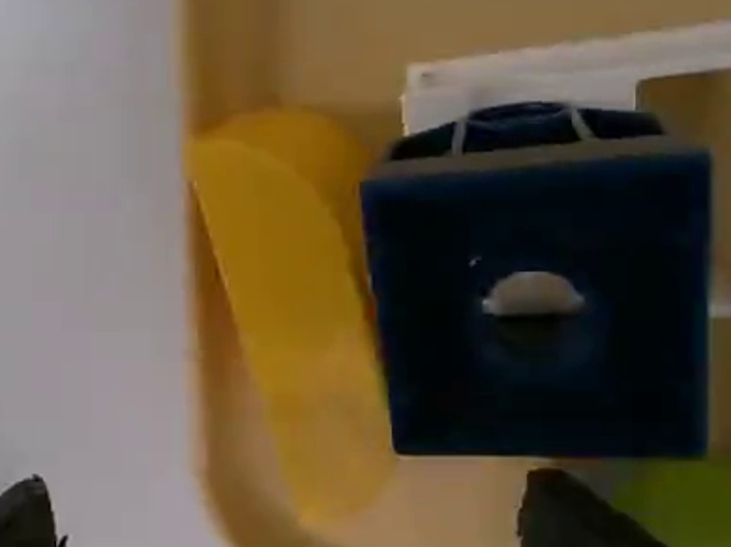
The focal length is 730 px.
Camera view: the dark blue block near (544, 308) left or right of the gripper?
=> right
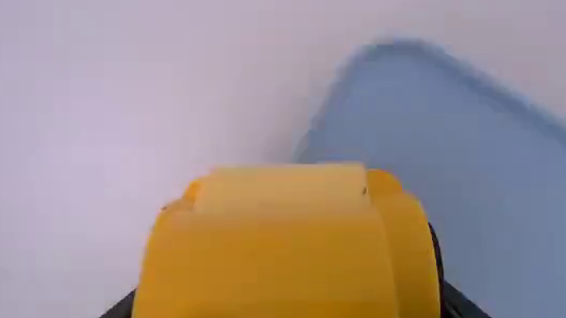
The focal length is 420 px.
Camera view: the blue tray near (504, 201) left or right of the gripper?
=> right
